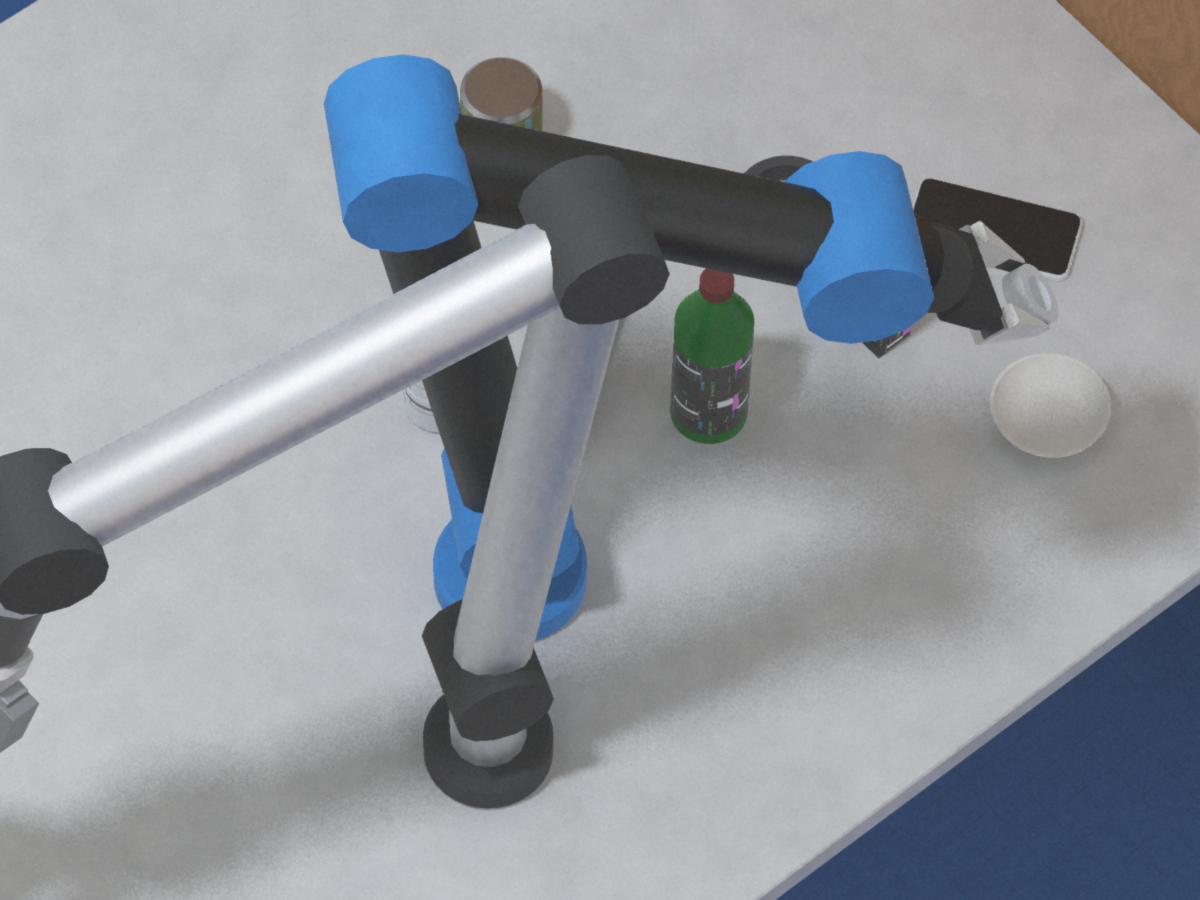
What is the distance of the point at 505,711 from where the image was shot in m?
3.99

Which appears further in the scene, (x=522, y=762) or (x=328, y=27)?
(x=328, y=27)

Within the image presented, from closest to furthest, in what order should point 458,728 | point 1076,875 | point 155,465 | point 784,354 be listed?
point 155,465, point 458,728, point 784,354, point 1076,875

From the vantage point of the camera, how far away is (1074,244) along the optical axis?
173.82 inches

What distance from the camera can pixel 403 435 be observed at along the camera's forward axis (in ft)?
14.13

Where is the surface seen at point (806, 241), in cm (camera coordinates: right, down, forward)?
(15.7, -15.8, 369.7)

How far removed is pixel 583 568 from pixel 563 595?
0.107 ft

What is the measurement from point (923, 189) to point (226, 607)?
0.76m

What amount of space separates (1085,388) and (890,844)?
27.46 inches

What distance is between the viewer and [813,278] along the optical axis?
369.8 cm

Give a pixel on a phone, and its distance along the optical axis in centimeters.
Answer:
(1007, 218), 442.9 centimeters

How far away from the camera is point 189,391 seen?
432.8 cm

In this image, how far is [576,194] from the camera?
3.50 meters

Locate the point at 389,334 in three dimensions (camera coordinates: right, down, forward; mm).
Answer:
(-152, -83, 3514)

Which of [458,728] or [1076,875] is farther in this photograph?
[1076,875]

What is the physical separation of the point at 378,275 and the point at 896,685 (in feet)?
2.02

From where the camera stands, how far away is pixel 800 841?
4103mm

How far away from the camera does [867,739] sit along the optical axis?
4.16 m
